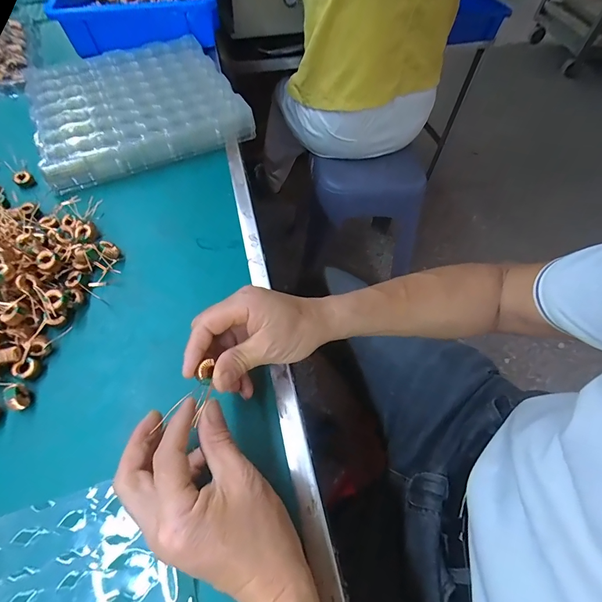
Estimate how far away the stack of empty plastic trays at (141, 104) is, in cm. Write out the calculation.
Edge pixels: (39, 162), (251, 110)
Actual size ≈ 33.5 cm
Apparent size = √((251 - 39)² + (162 - 110)²) = 218 px
Focal length ≈ 350 px
Depth = focal length · actual size / apparent size = 350 · 33.5 / 218 = 53.8 cm
